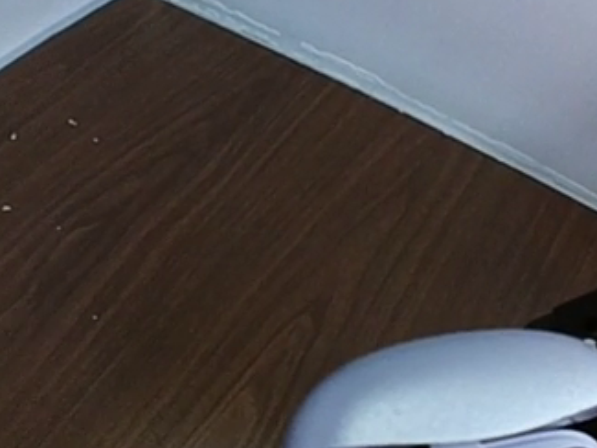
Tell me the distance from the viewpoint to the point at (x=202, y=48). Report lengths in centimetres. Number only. 65
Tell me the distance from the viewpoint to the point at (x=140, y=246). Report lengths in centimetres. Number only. 48
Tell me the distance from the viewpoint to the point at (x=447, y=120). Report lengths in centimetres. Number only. 67
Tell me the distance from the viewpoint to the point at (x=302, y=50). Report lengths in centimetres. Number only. 72
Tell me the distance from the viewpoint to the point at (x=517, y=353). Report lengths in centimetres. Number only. 9
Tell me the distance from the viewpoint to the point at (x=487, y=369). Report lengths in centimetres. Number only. 9
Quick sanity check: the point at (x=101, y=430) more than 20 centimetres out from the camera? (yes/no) yes
